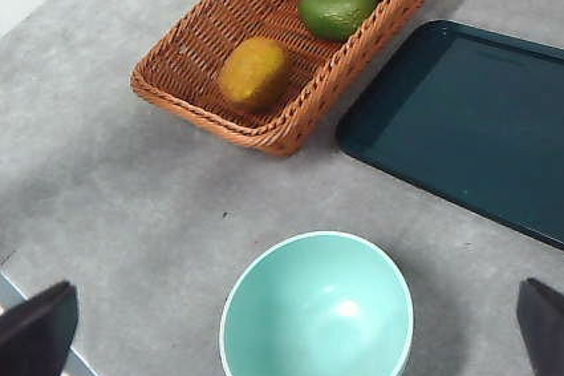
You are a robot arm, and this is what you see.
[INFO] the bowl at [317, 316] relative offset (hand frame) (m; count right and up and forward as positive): (0.013, -0.179, 0.237)
